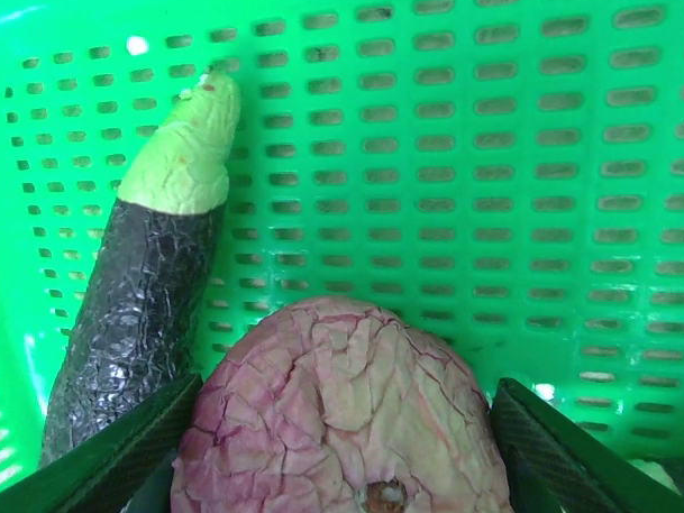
Say how far the dark eggplant at (134, 309) is from the green basket at (493, 152).
A: 5.0 centimeters B: 8.0 centimeters C: 12.8 centimeters
Answer:
B: 8.0 centimeters
Estimate the distance between the camera and the green basket at (493, 152).
A: 8.9 centimeters B: 18.4 centimeters
Answer:
A: 8.9 centimeters
The dark eggplant at (134, 309) — depth?
A: 13.5 centimeters B: 9.1 centimeters
Answer:
B: 9.1 centimeters
Could you work out the distance between point (556, 133) and the purple-pink ball at (347, 365)?
A: 1.9 centimeters B: 6.0 centimeters C: 10.6 centimeters D: 3.4 centimeters
Answer:
B: 6.0 centimeters
Judging from the image, how far is point (435, 101) from point (648, 140)?
A: 4.0 centimeters B: 1.4 centimeters C: 2.3 centimeters
Answer:
A: 4.0 centimeters
What's the distance from my viewpoint to point (556, 133)?
A: 37.7 centimeters B: 8.5 centimeters C: 23.0 centimeters D: 14.0 centimeters
Answer:
B: 8.5 centimeters
Guess how far the purple-pink ball at (347, 365) is from the lens.
A: 3.7 centimeters B: 16.4 centimeters C: 7.8 centimeters
Answer:
C: 7.8 centimeters
